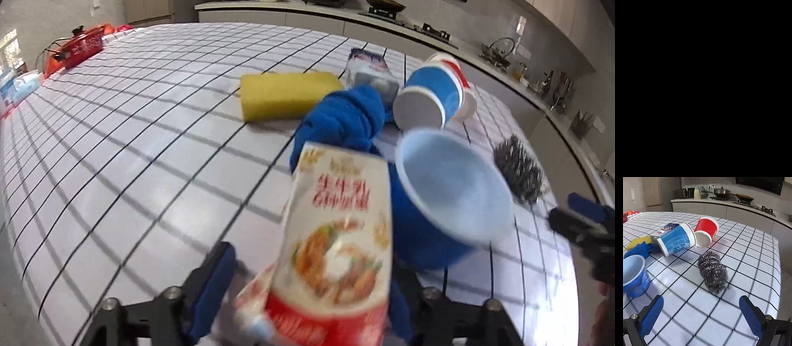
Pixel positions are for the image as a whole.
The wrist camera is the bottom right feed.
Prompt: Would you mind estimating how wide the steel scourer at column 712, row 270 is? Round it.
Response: 4 cm

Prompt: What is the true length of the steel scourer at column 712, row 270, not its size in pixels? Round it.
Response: 7 cm

